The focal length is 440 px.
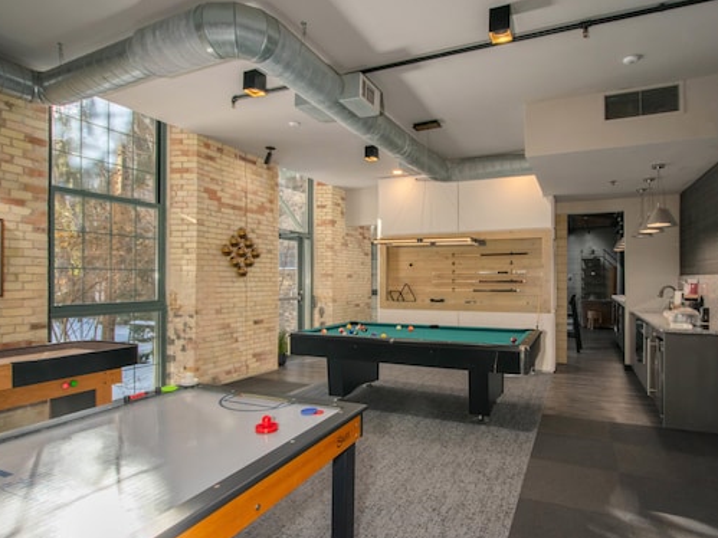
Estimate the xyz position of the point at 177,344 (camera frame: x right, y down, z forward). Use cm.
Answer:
(-214, 91, 539)

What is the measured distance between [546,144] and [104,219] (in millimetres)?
4613

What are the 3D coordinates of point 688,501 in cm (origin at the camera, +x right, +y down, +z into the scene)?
(206, 145, 253)

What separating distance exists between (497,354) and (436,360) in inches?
21.8

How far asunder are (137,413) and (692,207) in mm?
6476

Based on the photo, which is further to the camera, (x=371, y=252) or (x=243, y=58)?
(x=371, y=252)

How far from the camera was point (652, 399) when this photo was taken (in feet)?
15.2

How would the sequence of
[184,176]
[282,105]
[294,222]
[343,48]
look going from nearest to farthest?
[343,48] < [282,105] < [184,176] < [294,222]

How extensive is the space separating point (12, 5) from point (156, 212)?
2615 millimetres

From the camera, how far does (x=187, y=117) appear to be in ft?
16.1

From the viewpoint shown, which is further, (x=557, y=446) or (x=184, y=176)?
(x=184, y=176)

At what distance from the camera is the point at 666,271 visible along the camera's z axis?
6.24 meters

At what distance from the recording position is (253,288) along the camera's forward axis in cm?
622

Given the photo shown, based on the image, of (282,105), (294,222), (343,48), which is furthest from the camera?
(294,222)

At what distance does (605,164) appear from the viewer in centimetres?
441

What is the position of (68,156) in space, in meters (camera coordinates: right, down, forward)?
(-2.85, -1.11, 4.60)

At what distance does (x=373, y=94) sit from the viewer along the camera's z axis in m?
3.75

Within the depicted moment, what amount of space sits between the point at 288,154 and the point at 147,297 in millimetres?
2611

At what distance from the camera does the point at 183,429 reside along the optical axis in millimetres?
1897

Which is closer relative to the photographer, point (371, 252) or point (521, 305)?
point (521, 305)

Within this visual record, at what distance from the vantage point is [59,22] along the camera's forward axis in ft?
10.5

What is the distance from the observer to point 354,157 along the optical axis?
6.32 m

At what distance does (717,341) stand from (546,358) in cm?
261
